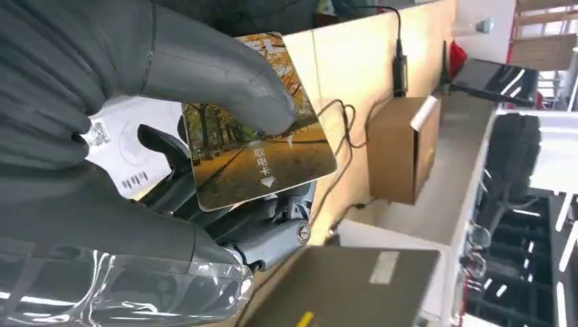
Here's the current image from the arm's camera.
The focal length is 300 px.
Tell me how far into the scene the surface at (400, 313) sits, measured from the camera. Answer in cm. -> ~35.4 centimetres
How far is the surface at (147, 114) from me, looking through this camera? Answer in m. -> ~0.269 metres
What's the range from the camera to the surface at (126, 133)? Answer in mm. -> ~255 millimetres
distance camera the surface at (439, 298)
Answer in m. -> ~0.618 metres
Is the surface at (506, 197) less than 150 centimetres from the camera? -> Yes
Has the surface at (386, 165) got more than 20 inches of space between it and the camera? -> Yes
